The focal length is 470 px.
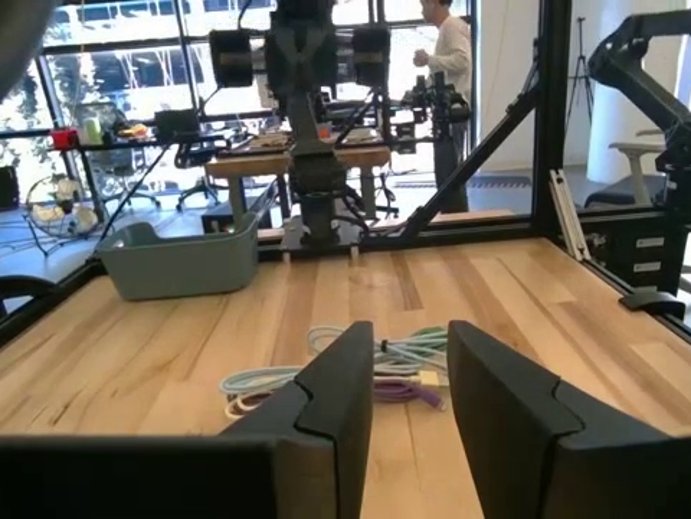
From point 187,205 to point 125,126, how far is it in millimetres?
920

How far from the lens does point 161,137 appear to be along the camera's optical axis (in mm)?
4114

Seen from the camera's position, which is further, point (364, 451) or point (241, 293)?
point (241, 293)

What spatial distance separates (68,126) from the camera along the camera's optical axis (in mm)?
4181

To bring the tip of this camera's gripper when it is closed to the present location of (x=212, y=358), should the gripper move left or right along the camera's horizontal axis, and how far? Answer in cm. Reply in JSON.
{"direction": "left", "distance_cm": 15.5}

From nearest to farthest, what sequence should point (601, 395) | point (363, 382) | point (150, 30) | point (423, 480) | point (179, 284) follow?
1. point (363, 382)
2. point (423, 480)
3. point (601, 395)
4. point (179, 284)
5. point (150, 30)

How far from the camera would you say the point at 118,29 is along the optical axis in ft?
13.484

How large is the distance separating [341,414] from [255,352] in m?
0.453

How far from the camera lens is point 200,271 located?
2.113 ft

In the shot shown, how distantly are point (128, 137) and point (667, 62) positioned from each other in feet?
14.542

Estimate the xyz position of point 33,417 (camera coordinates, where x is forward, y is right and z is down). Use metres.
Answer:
(0.429, -0.280, 0.142)

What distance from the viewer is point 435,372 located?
416mm

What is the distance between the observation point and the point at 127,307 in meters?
0.646

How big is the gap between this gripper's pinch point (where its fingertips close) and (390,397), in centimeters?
30.4

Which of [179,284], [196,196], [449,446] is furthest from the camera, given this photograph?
[196,196]

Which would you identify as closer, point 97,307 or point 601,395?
point 601,395

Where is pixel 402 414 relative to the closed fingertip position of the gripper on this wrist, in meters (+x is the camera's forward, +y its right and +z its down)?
(0.271, 0.031, 0.107)

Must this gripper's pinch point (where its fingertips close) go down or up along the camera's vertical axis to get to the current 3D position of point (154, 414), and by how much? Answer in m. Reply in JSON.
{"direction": "down", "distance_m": 0.115}

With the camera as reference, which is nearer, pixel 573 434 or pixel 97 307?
pixel 573 434

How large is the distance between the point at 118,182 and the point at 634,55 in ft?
14.752

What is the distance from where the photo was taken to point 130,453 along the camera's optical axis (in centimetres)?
3.6

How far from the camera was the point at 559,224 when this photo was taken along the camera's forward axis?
2.403ft

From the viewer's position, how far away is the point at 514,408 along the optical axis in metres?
0.067

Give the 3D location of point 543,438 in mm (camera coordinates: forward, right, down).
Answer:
(59, 26, 23)

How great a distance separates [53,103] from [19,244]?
1.270m

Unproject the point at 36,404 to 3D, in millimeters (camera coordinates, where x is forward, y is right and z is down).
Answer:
(449, -289, 136)

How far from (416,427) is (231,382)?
0.514 feet
